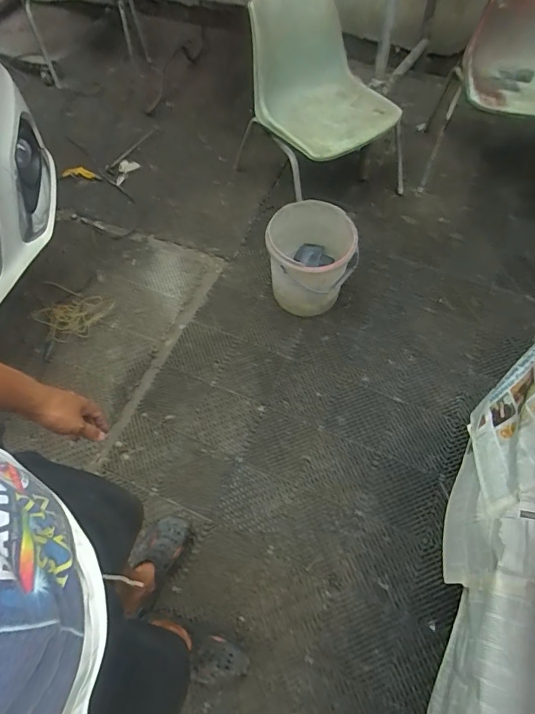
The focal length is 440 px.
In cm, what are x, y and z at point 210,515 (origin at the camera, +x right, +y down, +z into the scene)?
(-17.7, 48.6, 133.9)

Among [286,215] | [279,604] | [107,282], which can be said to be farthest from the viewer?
[107,282]

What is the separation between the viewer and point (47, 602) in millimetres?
323

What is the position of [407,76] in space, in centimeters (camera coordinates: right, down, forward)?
(74.4, -148.9, 231.7)

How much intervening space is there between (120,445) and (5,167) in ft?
2.837

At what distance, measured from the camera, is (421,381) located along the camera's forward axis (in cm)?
151.8

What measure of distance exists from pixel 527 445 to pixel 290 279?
0.864 m

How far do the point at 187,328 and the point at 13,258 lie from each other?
1.990 ft

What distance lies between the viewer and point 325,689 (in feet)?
3.700

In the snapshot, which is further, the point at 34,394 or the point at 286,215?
the point at 286,215

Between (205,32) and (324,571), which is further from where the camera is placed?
(205,32)

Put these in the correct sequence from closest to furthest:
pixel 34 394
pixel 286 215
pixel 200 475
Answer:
1. pixel 34 394
2. pixel 200 475
3. pixel 286 215

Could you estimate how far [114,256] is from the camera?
181.9cm

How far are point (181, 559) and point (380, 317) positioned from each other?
1069 mm

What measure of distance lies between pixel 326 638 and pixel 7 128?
62.63 inches

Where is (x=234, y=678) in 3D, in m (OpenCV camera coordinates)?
(-0.086, 0.844, 1.145)

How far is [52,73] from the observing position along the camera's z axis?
90.71 inches

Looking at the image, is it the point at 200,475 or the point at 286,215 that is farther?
the point at 286,215

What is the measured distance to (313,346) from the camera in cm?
158.5

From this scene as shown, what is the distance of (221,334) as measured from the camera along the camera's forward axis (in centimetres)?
161.1

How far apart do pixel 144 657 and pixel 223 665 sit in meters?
0.547

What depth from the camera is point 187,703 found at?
110.9 centimetres

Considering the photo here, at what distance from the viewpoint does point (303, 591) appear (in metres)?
1.236
